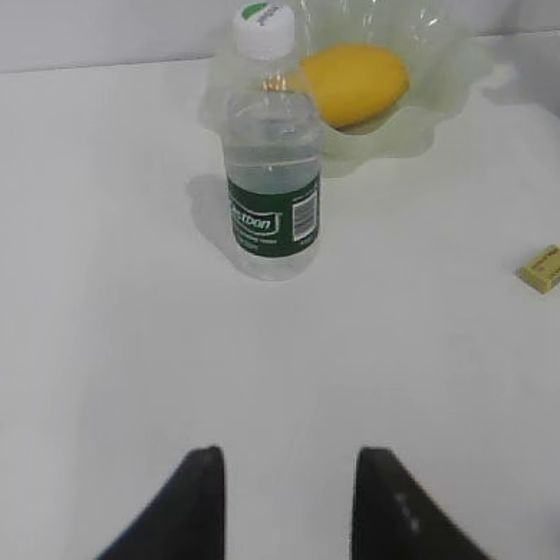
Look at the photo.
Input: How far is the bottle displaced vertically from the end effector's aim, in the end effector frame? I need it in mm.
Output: up: 6 millimetres
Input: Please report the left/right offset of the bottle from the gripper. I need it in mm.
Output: left: 4 millimetres
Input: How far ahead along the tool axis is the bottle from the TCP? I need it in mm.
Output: 302 millimetres
